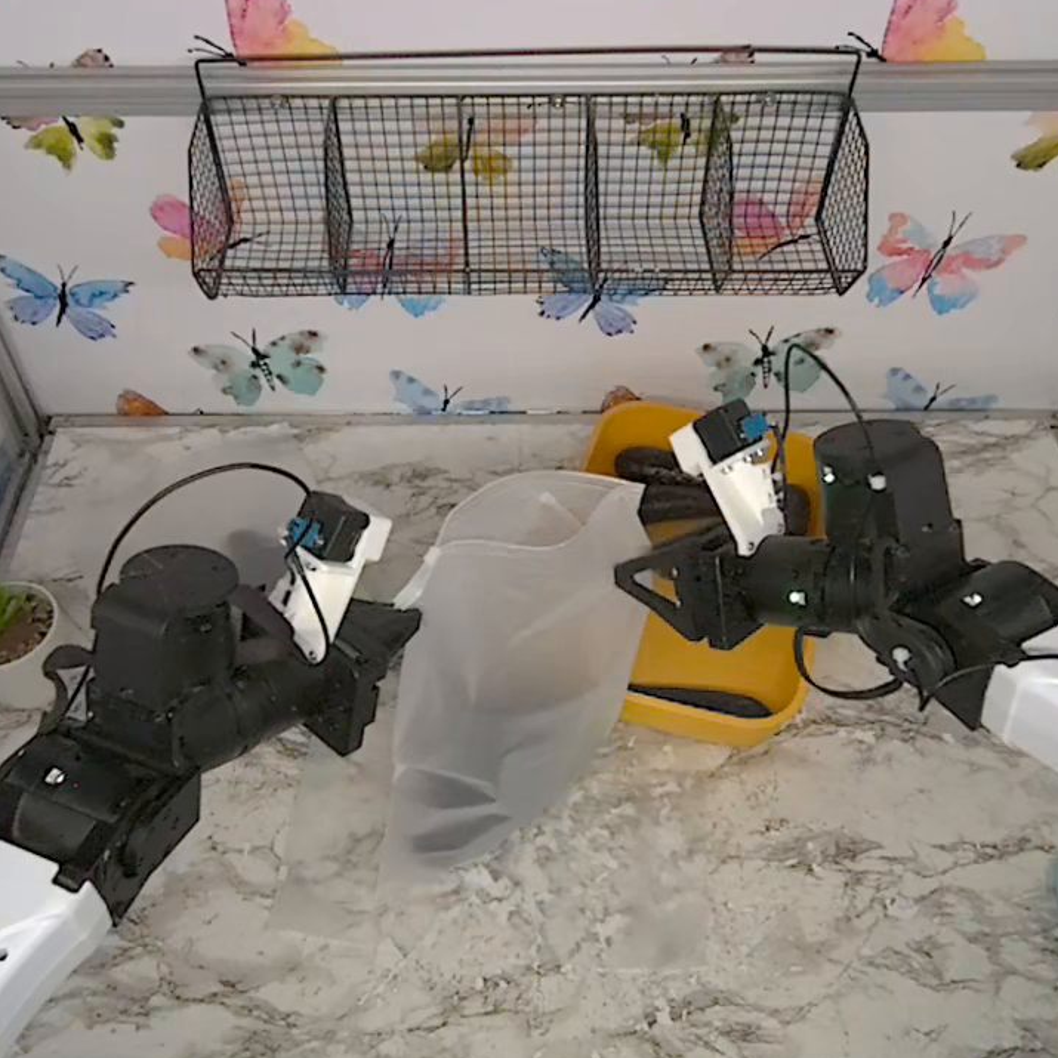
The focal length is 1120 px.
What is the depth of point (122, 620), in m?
0.52
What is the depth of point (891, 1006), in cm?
84.6
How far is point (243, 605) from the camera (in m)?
0.56
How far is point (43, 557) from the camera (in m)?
1.11
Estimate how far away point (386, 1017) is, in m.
0.84
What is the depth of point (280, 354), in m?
1.21
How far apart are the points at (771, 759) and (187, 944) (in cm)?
50.8
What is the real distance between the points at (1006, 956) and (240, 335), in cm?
91.8
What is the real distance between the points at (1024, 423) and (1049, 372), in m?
0.06
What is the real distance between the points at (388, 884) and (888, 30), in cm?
82.3
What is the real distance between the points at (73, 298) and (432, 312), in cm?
37.0
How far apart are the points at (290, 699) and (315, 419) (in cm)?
66.8
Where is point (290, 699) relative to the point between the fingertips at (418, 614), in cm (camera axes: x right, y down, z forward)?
-6.3, 3.9, -10.1
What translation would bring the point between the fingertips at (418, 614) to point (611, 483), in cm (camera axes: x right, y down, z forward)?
13.4, -8.9, 8.5
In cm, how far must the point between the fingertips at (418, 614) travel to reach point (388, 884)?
29.6
